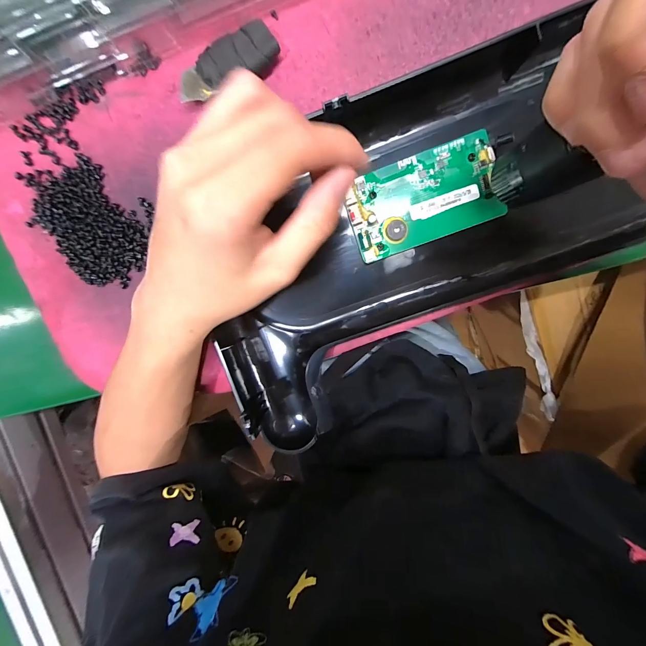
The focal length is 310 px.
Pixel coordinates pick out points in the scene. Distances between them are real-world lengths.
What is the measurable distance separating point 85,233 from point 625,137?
306 mm

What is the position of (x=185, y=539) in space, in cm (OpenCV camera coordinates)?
(-11.0, 17.2, 24.9)

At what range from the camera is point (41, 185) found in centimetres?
23.9

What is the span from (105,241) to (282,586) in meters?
0.294

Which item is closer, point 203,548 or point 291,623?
point 291,623

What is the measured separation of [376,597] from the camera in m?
0.224

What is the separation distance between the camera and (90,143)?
239mm

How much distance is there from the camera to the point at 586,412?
48.3 centimetres

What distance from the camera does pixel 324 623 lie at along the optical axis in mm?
215

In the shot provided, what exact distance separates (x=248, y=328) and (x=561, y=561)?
0.274 metres

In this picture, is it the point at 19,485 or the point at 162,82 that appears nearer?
the point at 162,82

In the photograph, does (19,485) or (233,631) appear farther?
(19,485)

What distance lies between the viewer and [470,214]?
22.5 centimetres

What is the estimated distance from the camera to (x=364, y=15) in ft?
0.710

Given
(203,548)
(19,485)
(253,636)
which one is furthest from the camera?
(19,485)

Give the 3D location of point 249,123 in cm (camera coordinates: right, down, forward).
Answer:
(-2.9, -7.9, 12.4)

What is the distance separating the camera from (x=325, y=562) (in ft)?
0.796

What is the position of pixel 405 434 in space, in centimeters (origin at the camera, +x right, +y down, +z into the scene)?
(9.7, 13.1, 37.0)

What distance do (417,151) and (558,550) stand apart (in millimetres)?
298

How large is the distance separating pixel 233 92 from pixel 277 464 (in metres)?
0.945

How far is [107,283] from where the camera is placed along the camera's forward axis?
0.822 ft

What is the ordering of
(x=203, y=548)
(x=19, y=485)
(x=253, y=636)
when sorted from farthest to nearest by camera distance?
1. (x=19, y=485)
2. (x=203, y=548)
3. (x=253, y=636)

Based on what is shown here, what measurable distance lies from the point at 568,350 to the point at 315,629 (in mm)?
530
